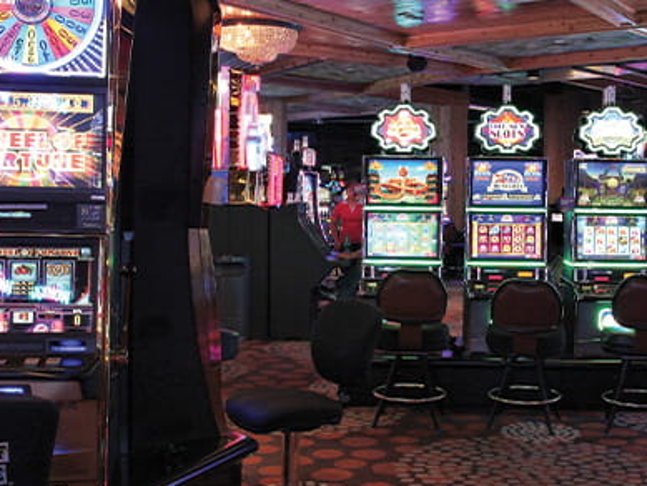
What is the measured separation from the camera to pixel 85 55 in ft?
10.0

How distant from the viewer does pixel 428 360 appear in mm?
6364

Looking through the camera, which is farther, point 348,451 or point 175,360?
point 348,451

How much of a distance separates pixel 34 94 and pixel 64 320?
0.71 meters

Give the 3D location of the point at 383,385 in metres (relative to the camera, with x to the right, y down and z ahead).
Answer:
(0.40, 0.94, 6.52)

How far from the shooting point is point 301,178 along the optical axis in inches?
603

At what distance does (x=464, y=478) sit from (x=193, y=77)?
249 centimetres

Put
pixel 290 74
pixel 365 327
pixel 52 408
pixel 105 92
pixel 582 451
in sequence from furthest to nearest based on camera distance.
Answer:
pixel 290 74 → pixel 582 451 → pixel 365 327 → pixel 105 92 → pixel 52 408

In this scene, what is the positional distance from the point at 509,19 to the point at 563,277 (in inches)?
97.2

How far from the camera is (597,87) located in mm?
14614

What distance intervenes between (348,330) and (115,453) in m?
1.58

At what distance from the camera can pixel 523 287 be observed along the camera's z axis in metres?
6.03

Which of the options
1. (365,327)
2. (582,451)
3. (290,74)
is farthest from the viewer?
(290,74)

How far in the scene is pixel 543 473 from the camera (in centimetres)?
492

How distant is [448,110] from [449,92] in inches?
12.7

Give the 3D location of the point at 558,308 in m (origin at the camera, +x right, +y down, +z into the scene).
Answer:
(1.46, 0.41, 6.00)

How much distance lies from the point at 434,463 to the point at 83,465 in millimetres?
2350

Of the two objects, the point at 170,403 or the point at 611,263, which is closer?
the point at 170,403

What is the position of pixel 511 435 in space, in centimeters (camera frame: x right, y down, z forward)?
(111, 114, 575)

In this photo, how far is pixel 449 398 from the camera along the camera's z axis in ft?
21.3

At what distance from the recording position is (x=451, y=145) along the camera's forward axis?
53.5ft

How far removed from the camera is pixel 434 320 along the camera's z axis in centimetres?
637

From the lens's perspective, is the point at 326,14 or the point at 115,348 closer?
the point at 115,348
